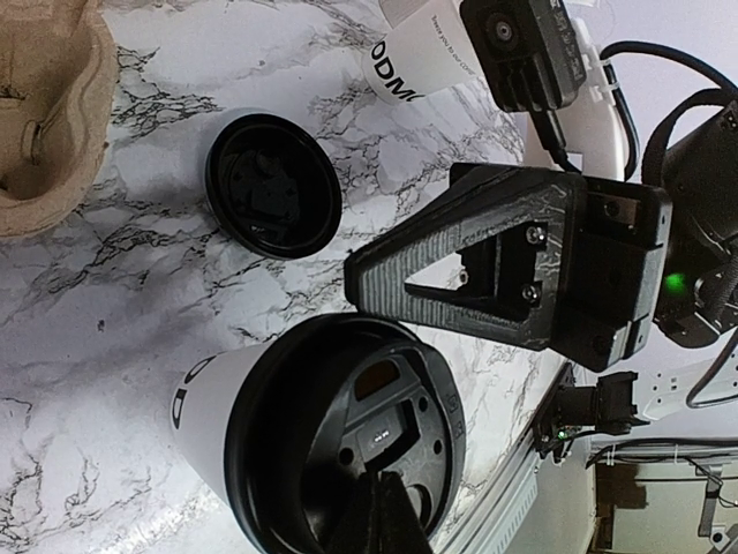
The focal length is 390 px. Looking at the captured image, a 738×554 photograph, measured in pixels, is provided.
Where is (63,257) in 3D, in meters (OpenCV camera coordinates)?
(-0.143, -0.012, 0.138)

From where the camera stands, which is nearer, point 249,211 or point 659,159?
point 659,159

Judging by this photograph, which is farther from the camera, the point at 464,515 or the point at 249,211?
the point at 464,515

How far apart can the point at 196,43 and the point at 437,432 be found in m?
0.26

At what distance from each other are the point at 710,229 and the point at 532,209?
4.34 inches

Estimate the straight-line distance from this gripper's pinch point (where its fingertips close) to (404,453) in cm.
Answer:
1.4

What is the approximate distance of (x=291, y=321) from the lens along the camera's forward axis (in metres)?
0.23

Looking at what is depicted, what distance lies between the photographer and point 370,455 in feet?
0.32

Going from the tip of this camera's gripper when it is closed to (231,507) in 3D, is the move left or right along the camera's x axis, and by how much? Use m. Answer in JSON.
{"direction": "left", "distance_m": 0.036}

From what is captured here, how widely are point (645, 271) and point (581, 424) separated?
0.48 meters

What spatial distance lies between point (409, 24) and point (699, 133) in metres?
0.23

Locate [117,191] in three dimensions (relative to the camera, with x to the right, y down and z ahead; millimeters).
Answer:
(-129, -46, 160)

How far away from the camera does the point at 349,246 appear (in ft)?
0.90

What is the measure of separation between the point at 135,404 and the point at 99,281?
0.06 metres

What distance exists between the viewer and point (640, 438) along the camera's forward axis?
65.9 cm

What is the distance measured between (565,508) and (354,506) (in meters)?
0.70

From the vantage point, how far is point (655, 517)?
6.600 feet

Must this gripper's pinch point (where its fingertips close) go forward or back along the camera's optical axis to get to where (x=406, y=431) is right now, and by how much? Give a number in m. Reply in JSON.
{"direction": "forward", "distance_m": 0.017}

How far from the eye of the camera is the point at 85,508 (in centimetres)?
12.4

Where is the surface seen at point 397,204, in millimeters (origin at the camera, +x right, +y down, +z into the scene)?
(17, -66, 320)

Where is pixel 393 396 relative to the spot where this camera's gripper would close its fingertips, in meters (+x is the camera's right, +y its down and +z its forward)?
(0.004, -0.022, 0.013)

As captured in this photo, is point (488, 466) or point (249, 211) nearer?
point (249, 211)

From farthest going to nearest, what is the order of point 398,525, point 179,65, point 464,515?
point 464,515, point 179,65, point 398,525

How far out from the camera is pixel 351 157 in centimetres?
28.9

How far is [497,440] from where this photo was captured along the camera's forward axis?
0.39 m

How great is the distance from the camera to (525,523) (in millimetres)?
435

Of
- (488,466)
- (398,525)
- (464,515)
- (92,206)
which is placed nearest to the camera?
(398,525)
